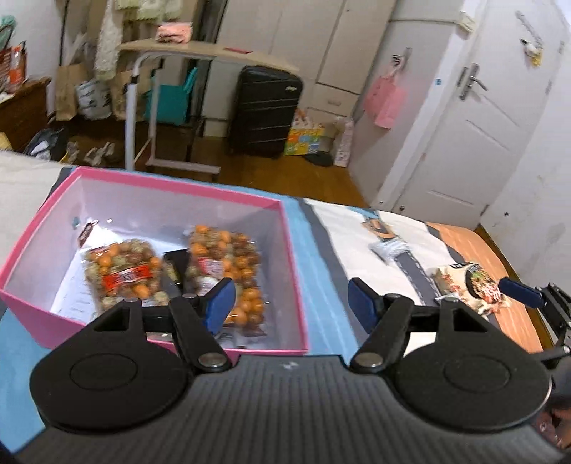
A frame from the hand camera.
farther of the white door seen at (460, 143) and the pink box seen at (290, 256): white door
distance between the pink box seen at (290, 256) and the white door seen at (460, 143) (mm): 1459
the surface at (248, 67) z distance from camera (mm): 1282
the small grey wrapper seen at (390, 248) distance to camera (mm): 473
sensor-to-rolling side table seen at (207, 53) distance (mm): 661
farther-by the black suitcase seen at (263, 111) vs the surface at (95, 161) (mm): 365
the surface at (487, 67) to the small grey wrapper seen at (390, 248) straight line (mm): 1321
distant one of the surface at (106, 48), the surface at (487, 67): surface at (487, 67)
